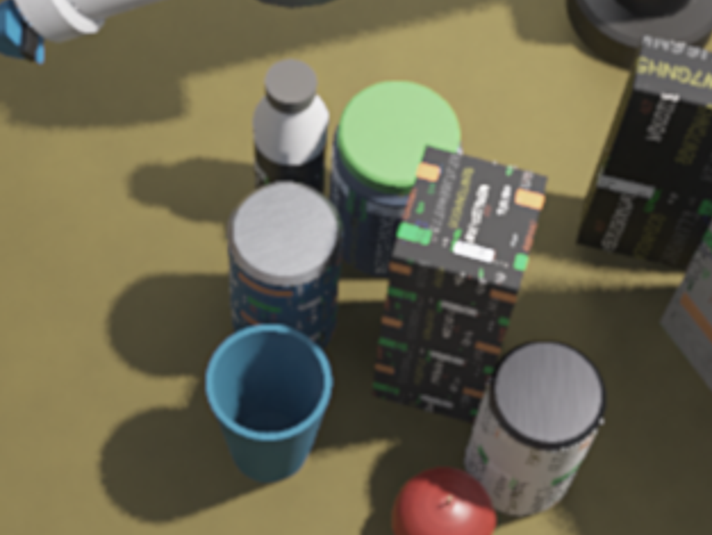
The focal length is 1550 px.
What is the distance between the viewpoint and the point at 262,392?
0.937m

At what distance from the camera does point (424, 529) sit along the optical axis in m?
0.880

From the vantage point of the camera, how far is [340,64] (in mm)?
1082

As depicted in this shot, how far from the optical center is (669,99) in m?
0.860

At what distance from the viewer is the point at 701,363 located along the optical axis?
976 millimetres

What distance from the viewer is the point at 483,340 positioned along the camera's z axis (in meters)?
0.856

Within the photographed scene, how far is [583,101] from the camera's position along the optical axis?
1.078 meters

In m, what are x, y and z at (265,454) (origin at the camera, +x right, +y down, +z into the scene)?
(-0.051, 0.106, 0.876)

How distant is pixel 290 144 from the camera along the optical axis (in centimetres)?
93.1

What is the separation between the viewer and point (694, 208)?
952mm
